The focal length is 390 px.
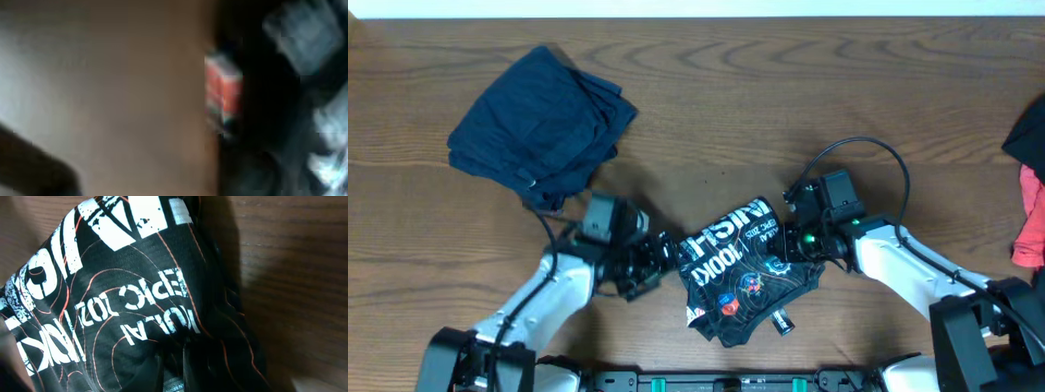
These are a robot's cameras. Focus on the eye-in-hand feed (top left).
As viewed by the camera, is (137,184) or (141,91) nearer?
(141,91)

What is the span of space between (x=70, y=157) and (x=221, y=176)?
0.195 ft

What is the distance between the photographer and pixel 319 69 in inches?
3.40

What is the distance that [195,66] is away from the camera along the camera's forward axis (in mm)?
104

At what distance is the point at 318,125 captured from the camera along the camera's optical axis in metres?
0.089

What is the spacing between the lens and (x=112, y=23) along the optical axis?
0.085m

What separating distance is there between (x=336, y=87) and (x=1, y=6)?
7.1 centimetres

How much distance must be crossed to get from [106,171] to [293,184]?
0.051 metres

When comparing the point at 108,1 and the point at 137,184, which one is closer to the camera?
the point at 108,1

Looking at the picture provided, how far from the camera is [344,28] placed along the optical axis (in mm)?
86

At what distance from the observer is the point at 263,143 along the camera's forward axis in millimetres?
102

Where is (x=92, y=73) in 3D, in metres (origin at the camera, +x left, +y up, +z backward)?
(0.017, 0.006, -0.091)

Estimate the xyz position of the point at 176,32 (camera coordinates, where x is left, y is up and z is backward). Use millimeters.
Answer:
(-1, 16, -95)

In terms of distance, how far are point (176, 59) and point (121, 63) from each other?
0.015 meters

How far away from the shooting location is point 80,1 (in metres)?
0.079

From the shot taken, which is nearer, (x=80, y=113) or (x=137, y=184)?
(x=80, y=113)

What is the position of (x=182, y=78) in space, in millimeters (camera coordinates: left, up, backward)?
(-3, 5, -105)

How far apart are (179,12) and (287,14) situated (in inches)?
1.00

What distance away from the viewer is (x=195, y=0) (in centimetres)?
9.2

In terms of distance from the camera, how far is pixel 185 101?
11.0 centimetres

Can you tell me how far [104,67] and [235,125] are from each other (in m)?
0.038
